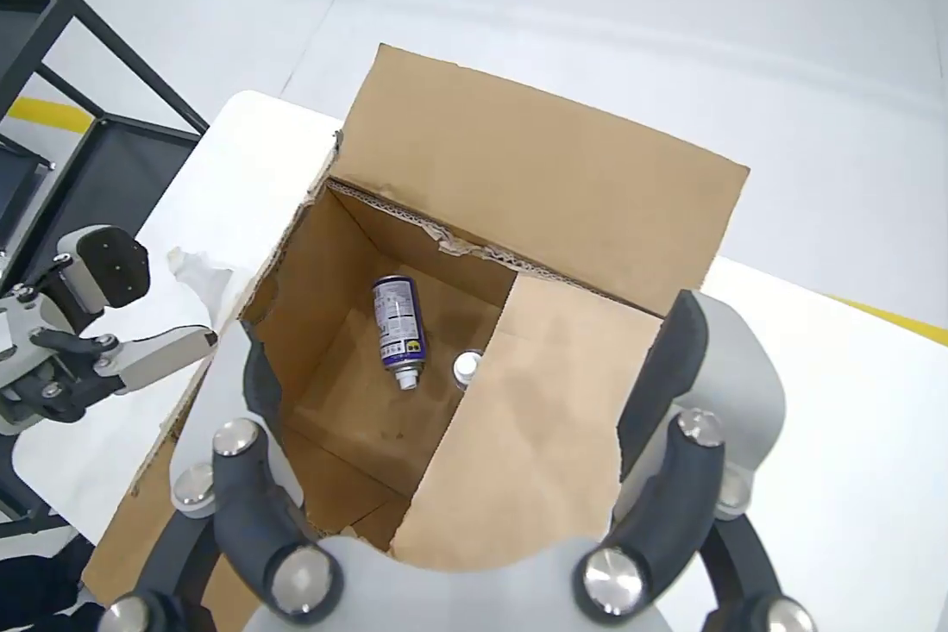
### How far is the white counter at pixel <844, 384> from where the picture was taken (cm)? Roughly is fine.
The white counter at pixel <844, 384> sits 40 cm from the camera.

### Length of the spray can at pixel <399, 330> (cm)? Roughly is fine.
The overall length of the spray can at pixel <399, 330> works out to 12 cm.

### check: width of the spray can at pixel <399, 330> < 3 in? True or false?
true

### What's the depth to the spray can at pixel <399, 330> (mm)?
The z-distance from the camera to the spray can at pixel <399, 330> is 426 mm.

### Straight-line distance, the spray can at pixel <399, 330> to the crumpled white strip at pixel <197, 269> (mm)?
A string stretched from the spray can at pixel <399, 330> to the crumpled white strip at pixel <197, 269> would measure 304 mm.

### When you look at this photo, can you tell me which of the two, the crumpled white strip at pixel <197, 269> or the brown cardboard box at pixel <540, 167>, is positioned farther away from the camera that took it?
Given the crumpled white strip at pixel <197, 269> and the brown cardboard box at pixel <540, 167>, the farther one from the lens is the crumpled white strip.

